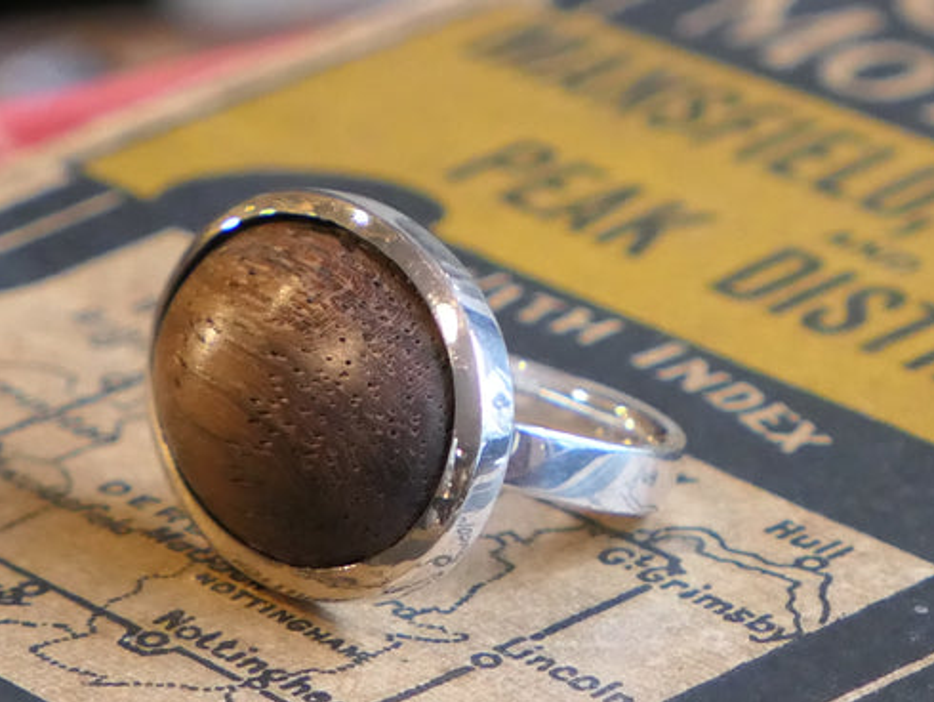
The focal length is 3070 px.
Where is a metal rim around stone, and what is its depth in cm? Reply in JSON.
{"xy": [469, 401], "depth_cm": 16.2}
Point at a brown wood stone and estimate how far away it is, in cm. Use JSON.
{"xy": [305, 393], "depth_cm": 16.1}
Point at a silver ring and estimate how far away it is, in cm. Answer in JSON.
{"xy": [479, 432], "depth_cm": 16.2}
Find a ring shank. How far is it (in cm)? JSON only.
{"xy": [588, 443], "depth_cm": 17.2}
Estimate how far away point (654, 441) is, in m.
0.18
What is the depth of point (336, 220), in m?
0.17
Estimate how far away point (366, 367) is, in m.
0.16
